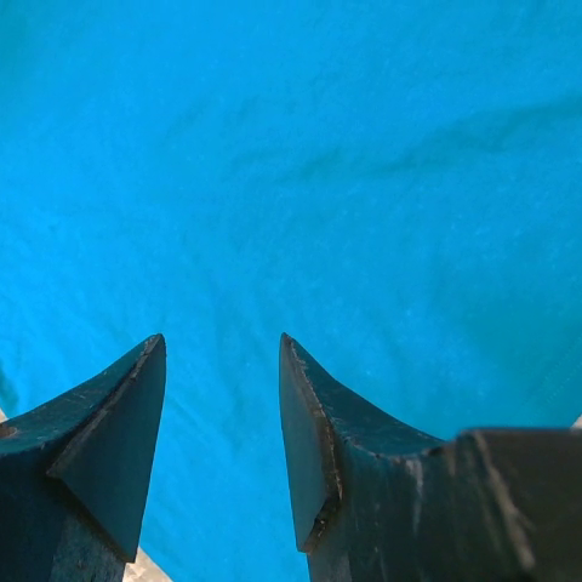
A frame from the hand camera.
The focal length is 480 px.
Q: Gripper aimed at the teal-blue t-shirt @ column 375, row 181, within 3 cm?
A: No
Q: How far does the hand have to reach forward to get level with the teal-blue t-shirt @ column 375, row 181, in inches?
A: About 4.5 in along the axis.
